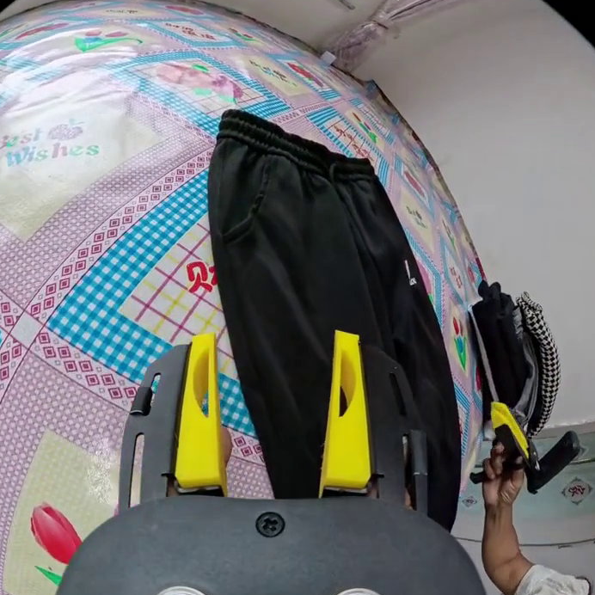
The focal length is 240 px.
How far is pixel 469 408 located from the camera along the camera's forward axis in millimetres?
520

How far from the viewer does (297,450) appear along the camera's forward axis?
6.76 inches

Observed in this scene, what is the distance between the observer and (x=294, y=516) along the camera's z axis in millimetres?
40

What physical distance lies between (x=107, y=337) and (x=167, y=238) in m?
0.087

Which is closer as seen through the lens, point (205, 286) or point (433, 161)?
point (205, 286)

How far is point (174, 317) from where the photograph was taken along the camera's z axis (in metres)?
0.154

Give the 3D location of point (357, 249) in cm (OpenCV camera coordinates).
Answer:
(7.0, -5.7, 28.0)

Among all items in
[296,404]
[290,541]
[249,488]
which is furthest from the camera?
[296,404]

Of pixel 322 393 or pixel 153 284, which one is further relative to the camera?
pixel 322 393

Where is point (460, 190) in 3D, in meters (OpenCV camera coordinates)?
(0.836, -0.578, 1.051)

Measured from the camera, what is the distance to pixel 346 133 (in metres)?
0.521

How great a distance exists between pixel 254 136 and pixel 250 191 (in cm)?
8.9

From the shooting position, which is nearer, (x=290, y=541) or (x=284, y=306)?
(x=290, y=541)

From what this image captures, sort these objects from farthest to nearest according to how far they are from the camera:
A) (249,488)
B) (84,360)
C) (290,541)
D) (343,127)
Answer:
(343,127), (249,488), (84,360), (290,541)

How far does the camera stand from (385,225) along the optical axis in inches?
14.37

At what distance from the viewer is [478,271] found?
1007mm

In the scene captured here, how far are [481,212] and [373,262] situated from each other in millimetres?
1139

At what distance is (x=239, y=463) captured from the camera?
0.143 m

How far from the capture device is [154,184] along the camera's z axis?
0.177 metres

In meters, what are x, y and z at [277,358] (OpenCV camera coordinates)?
(-0.016, 0.048, 0.190)

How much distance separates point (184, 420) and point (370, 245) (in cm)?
30.2

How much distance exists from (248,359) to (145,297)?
8.8cm

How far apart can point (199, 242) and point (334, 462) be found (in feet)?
0.595
